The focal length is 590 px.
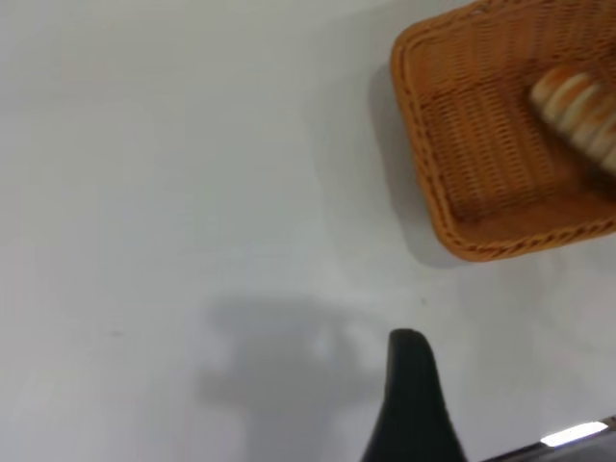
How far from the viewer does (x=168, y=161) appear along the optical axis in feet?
1.82

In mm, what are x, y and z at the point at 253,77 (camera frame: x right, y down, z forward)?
(-58, -154, 564)

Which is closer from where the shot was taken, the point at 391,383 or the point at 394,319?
the point at 391,383

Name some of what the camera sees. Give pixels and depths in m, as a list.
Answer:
- basket (462,154): 0.543 m

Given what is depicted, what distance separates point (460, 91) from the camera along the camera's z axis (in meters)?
0.55

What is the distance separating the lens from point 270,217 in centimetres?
55.1

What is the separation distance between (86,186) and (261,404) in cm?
25.8

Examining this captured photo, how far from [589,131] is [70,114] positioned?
462 mm

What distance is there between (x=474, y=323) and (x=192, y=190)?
0.947 ft

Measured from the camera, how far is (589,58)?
0.55 metres

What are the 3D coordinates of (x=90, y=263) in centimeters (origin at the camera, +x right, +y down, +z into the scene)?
(-20.5, 2.3, 54.3)

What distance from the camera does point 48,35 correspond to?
0.56m

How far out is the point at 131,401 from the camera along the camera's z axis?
53.1cm

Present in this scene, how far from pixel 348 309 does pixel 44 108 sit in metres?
0.34

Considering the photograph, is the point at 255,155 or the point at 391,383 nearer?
the point at 391,383

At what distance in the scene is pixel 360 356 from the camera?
1.764 feet

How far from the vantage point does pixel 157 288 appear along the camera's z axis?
1.778 feet

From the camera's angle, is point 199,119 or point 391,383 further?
point 199,119
